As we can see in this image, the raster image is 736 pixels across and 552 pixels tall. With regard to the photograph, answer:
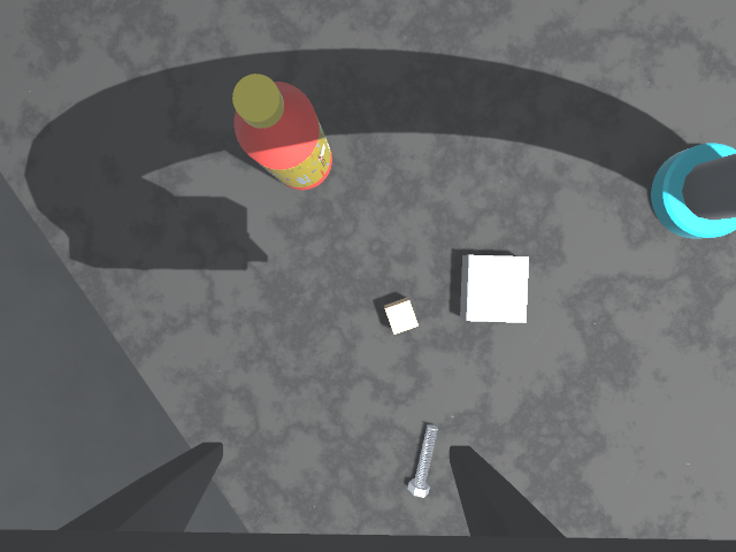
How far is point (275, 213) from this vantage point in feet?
1.40

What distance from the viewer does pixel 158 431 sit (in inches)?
25.56

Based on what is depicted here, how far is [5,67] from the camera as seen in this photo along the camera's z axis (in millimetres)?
427

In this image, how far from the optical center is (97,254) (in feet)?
1.42

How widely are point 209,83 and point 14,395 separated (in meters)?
0.42

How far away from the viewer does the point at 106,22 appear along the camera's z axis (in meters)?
0.42

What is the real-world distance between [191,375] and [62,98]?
313mm

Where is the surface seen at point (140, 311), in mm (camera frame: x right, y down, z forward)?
(-236, 36, 433)

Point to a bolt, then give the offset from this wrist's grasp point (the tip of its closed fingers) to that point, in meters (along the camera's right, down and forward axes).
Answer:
[423, 464], offset (0.066, 0.132, 0.284)

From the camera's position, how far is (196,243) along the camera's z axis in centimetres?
42.9

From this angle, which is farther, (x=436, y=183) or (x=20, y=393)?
(x=20, y=393)

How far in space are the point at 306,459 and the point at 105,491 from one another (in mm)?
275

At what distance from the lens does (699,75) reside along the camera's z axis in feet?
1.35

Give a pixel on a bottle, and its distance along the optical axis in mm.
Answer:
[281,131], 288 mm

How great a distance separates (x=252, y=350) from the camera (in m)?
0.43

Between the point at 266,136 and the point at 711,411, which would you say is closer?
the point at 266,136

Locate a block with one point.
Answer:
(400,315)

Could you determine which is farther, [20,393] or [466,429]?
[20,393]

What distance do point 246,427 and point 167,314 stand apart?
0.14 meters

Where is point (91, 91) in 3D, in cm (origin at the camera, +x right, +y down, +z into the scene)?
(-28.2, -18.8, 42.6)
